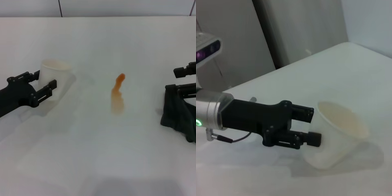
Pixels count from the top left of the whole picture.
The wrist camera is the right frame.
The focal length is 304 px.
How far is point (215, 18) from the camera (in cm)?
146.6
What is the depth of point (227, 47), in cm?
156.1
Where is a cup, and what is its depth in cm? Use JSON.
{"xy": [335, 133], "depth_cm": 42.9}
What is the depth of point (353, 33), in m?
0.868
